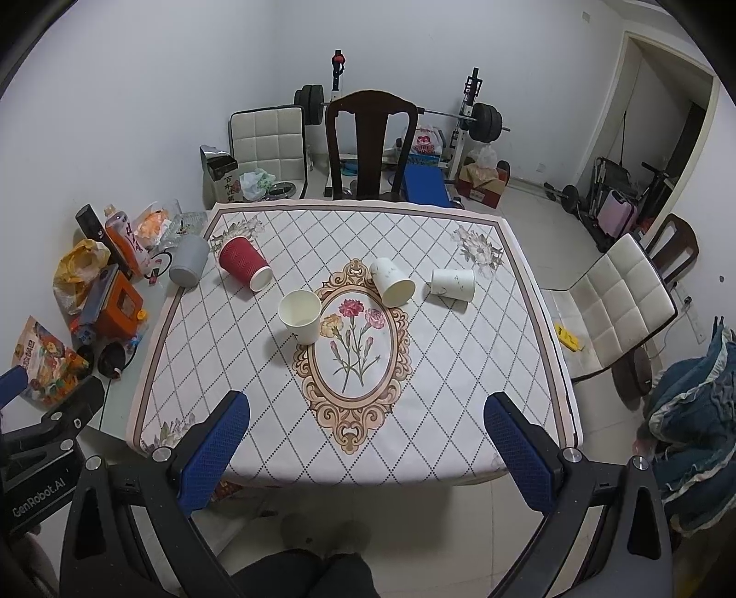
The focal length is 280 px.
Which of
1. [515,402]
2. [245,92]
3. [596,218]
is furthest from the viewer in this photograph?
[596,218]

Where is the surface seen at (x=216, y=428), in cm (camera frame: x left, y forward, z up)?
(5.4, 8.6, -4.2)

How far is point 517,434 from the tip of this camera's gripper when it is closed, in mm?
70

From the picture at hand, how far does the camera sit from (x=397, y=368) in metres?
0.504

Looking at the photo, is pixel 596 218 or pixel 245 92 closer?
pixel 245 92

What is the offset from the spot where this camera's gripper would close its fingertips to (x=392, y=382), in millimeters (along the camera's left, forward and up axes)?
(-46, 360, -88)

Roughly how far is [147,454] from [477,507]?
119.6 cm

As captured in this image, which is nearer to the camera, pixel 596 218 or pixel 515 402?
pixel 515 402

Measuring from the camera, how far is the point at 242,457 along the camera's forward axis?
394mm

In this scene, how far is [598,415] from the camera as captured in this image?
1.127 metres

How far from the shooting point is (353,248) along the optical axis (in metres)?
0.668

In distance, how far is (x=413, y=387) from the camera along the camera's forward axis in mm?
485

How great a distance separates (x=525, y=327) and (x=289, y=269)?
553 millimetres

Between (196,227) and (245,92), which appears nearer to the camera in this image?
(196,227)

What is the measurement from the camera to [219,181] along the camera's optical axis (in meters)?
1.010

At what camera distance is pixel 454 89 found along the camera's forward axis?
169.8 cm

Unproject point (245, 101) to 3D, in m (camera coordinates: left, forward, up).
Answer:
(0.712, 1.227, 1.255)

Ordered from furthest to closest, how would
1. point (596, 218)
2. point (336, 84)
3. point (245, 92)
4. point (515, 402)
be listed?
point (596, 218) > point (336, 84) > point (245, 92) > point (515, 402)

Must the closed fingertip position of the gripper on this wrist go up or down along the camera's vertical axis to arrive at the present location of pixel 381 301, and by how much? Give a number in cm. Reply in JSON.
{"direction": "up", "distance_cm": 5.9}

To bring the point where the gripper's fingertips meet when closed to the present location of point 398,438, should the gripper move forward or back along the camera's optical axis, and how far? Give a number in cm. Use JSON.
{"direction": "forward", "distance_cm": 30.4}

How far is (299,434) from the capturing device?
428mm

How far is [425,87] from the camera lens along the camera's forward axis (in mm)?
1703

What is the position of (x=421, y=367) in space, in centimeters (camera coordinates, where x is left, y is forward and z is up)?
(-10.2, 50.9, -10.1)

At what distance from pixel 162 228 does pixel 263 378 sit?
1.931 ft

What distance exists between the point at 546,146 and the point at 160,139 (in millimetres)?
3017

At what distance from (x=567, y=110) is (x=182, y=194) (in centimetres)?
307.1

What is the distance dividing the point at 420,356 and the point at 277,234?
464 millimetres
